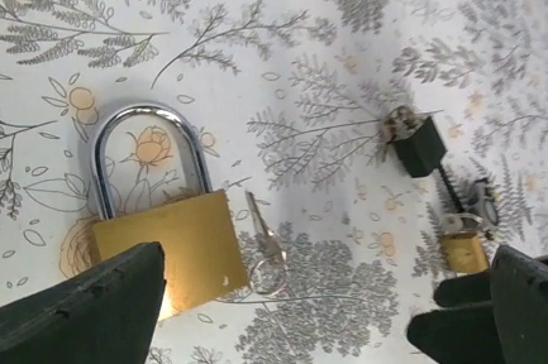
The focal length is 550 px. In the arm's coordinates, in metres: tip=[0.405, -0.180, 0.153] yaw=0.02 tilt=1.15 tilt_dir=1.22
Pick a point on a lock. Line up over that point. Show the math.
Lock: pixel (191, 228)
Where the gripper would land: (137, 259)
Gap right in the picture ≈ 0.019 m
Gap up in the picture ≈ 0.015 m
Picture right, in the arm's axes = (cos(yaw), sin(yaw)) = (cos(0.02), sin(0.02)) = (1.000, 0.020)
Picture up, in the arm's axes = (-sin(yaw), cos(yaw)) = (-0.020, 1.000)
Move = gap right · picture right + gap up · picture up = 0.019 · (1.000, 0.020) + 0.015 · (-0.020, 1.000) = (0.019, 0.015) m
Target = tip + move = (0.405, -0.180) + (0.019, 0.015) = (0.424, -0.165) m
Distance to move = √(0.019² + 0.015²) = 0.024 m
Lined up already (within 0.02 m)? 0.024 ≥ 0.02, so no
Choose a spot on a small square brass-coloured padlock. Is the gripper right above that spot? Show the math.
Small square brass-coloured padlock: pixel (463, 250)
Where the gripper would land: (137, 259)
Gap right in the picture ≈ 0.220 m
Gap up in the picture ≈ 0.009 m
Picture right, in the arm's axes = (cos(yaw), sin(yaw)) = (cos(0.02), sin(0.02)) = (1.000, 0.020)
Picture up, in the arm's axes = (-sin(yaw), cos(yaw)) = (-0.020, 1.000)
Move = gap right · picture right + gap up · picture up = 0.220 · (1.000, 0.020) + 0.009 · (-0.020, 1.000) = (0.220, 0.013) m
Target = tip + move = (0.405, -0.180) + (0.220, 0.013) = (0.625, -0.167) m
Distance to move = √(0.220² + 0.013²) = 0.220 m
Lined up (within 0.02 m)? 0.220 ≥ 0.02, so no
